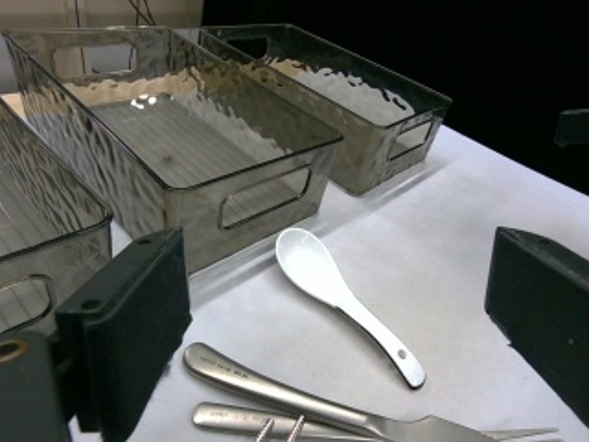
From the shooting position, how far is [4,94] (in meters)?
0.39

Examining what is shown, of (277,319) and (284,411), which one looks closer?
(284,411)

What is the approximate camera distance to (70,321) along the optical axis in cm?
6.3

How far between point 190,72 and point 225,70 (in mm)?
63

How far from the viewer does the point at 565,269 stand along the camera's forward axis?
2.87 inches

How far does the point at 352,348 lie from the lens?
0.25m

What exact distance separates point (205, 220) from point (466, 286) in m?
0.21

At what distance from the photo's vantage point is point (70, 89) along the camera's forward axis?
399mm

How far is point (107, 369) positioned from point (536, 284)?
3.18 inches

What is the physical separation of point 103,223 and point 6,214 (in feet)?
0.47

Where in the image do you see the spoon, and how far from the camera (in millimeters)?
[341, 291], 278 millimeters

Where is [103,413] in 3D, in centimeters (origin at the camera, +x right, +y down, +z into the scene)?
(-3.2, 3.2, 6.7)

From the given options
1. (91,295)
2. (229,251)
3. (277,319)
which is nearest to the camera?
(91,295)

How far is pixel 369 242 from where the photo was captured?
0.34 m

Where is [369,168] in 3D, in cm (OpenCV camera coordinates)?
(6.9, -4.9, 37.0)

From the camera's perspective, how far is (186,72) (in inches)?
17.04

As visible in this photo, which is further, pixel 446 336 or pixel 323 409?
pixel 446 336

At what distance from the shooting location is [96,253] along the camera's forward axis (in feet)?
0.65
